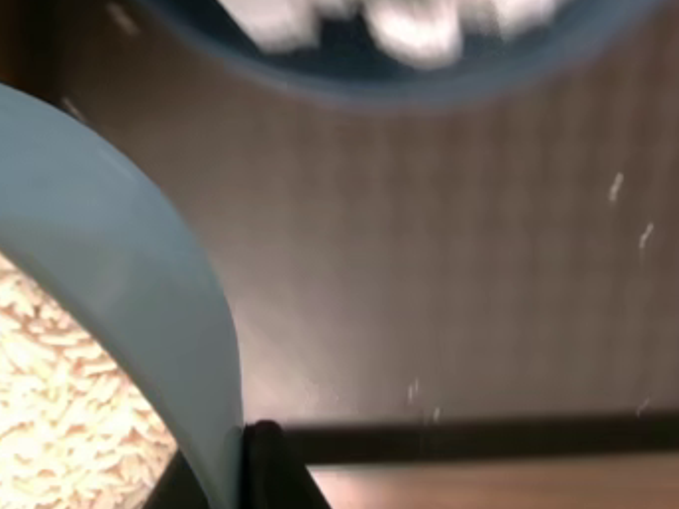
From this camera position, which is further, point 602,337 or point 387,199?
point 602,337

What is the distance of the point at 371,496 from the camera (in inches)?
11.34

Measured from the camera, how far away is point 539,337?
0.272 m

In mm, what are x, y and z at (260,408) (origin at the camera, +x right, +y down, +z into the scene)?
(-32, 62, 261)

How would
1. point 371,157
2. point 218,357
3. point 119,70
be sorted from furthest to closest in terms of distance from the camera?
point 371,157 → point 119,70 → point 218,357

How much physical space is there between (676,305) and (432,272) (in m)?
0.100

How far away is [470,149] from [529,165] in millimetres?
23

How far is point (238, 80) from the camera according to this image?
0.215 meters

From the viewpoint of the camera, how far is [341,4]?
0.548ft

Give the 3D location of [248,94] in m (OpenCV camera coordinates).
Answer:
(-0.031, -0.055, 0.217)

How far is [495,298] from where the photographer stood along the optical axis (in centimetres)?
26.2

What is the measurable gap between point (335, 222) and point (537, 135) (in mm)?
78

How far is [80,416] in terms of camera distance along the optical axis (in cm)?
10.6

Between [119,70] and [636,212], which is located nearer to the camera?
[119,70]

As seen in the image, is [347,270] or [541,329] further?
[541,329]

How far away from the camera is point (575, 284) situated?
0.266 m

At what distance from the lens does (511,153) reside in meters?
0.243

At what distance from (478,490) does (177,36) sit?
8.90 inches

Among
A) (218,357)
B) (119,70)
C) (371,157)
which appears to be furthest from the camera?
(371,157)

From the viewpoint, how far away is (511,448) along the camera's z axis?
0.289 meters

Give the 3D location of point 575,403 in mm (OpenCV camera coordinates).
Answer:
(95, 61, 287)

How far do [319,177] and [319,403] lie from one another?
0.093 meters

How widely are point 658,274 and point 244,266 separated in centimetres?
16.0
